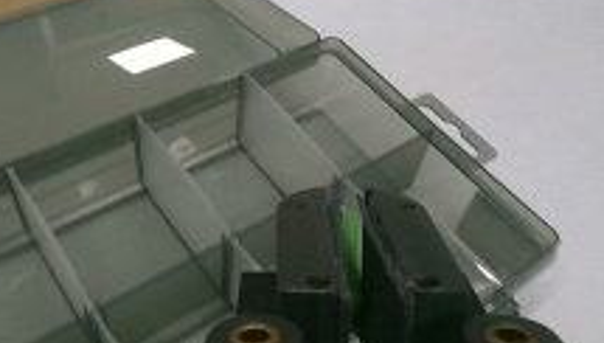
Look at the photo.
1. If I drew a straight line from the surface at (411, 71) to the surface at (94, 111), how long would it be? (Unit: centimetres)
About 16.4 cm
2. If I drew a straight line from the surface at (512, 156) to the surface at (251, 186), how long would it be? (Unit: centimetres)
About 13.0 cm
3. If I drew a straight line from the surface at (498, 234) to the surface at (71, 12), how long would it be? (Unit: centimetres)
About 23.5 cm
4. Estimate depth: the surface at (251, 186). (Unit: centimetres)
About 26.1 cm
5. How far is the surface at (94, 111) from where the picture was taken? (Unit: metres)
About 0.272 m
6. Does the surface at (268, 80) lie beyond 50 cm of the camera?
No
